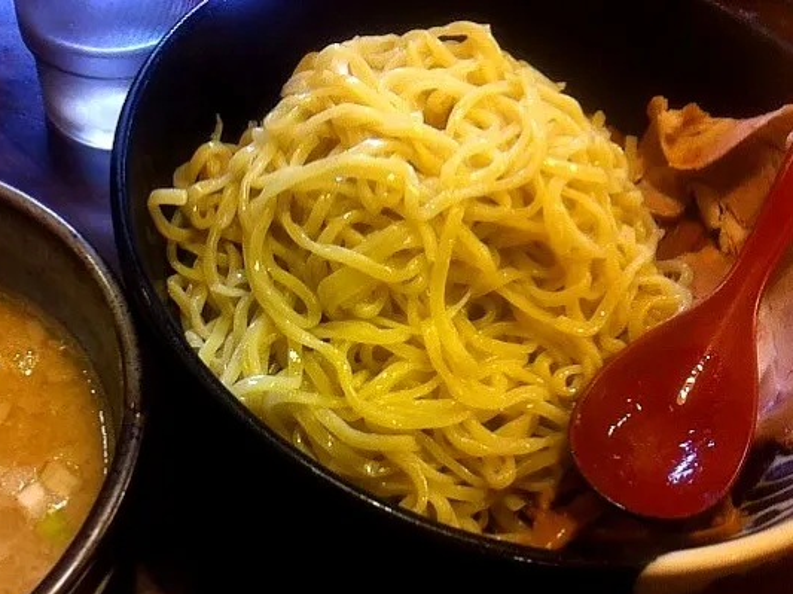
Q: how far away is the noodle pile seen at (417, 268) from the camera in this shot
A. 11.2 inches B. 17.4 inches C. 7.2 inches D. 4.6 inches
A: B. 17.4 inches
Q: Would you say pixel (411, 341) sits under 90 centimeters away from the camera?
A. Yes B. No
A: A. Yes
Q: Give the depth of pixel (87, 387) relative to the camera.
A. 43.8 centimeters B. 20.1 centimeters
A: A. 43.8 centimeters
